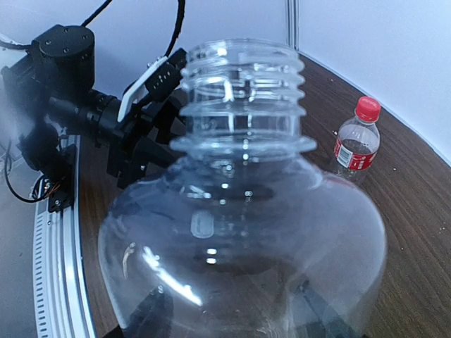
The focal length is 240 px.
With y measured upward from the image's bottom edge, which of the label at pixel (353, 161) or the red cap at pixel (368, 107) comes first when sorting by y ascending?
the label

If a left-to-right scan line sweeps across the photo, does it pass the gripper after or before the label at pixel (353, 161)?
before

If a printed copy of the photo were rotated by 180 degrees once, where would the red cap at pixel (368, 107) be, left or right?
left

